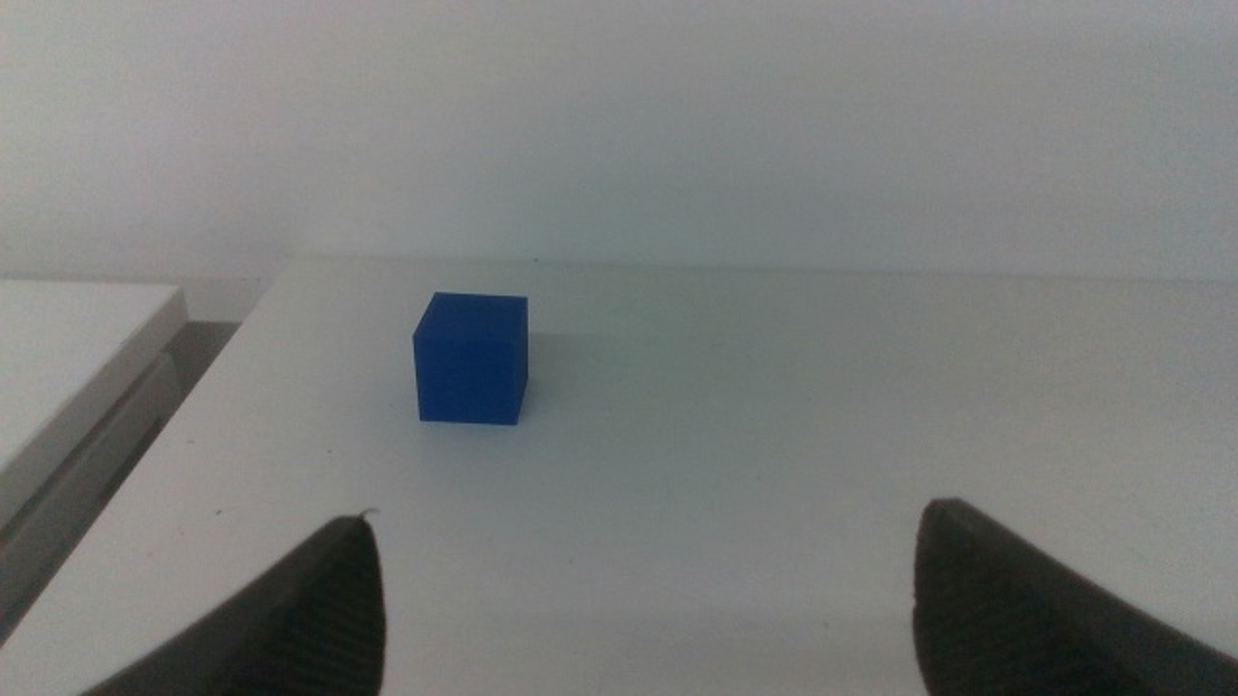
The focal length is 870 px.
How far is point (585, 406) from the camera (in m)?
0.47
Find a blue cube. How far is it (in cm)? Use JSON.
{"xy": [471, 337], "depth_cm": 43.2}
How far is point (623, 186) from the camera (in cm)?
61.3
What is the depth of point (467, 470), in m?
0.42
